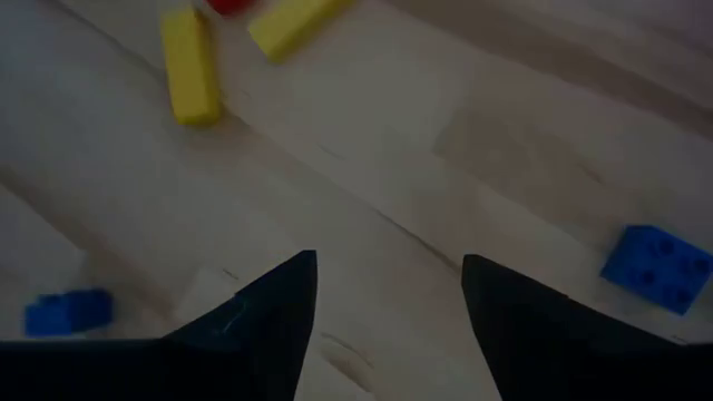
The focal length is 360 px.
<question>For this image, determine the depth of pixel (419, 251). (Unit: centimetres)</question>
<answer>21.0 centimetres</answer>
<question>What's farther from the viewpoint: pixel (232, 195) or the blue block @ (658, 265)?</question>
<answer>pixel (232, 195)</answer>
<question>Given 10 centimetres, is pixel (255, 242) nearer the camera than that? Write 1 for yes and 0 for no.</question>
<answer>0</answer>
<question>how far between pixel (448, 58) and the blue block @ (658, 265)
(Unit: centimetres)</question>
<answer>15.2 centimetres</answer>
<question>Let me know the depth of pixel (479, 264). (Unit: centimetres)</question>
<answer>9.5 centimetres</answer>
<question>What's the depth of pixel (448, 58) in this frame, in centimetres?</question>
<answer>21.3 centimetres</answer>
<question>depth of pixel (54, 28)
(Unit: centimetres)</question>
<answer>27.1 centimetres</answer>
